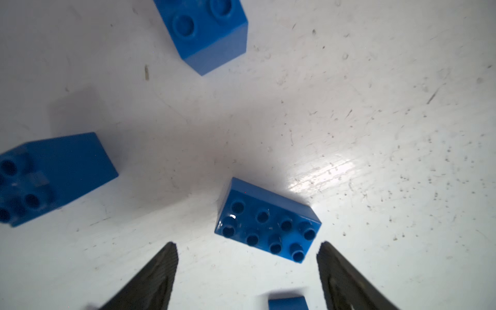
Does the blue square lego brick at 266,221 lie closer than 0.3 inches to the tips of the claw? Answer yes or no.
no

